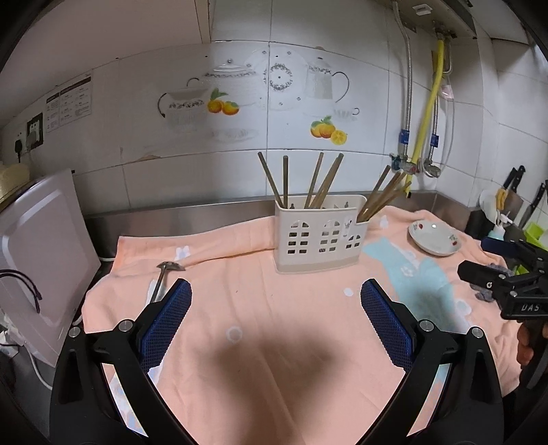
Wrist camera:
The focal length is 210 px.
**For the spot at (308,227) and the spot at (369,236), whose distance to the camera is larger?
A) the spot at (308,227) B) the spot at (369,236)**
B) the spot at (369,236)

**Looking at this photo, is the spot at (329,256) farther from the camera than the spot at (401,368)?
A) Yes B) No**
A) Yes

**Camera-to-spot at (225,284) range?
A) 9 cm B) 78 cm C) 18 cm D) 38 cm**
D) 38 cm

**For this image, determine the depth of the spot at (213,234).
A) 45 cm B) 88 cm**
A) 45 cm

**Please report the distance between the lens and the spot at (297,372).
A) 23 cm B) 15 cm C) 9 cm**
A) 23 cm

